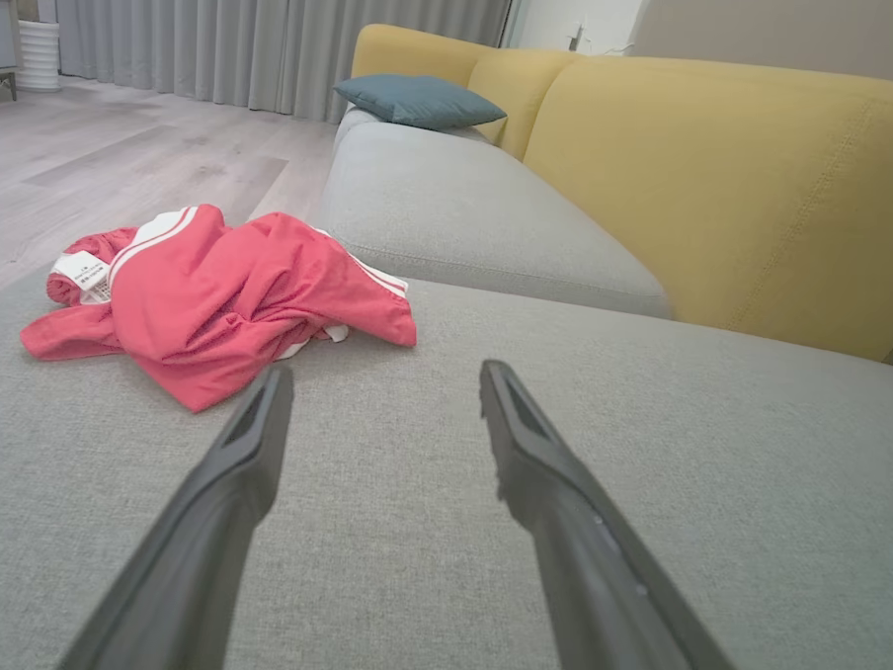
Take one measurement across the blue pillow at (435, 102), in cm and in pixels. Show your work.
True size ~ 54.5 cm
Opposite edges: (345, 97), (496, 106)
Apparent size = sqrt((496 - 345)**2 + (106 - 97)**2) = 151 px
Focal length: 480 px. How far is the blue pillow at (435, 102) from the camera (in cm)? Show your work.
Depth = focal length * true size / apparent size = 480 * 54.5 / 151 = 173.2 cm
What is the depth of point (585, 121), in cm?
119.7
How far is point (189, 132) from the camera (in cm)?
246.3
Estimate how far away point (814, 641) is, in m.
0.22
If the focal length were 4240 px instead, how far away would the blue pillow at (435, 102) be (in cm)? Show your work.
Depth = focal length * true size / apparent size = 4240 * 54.5 / 151 = 1530.3 cm
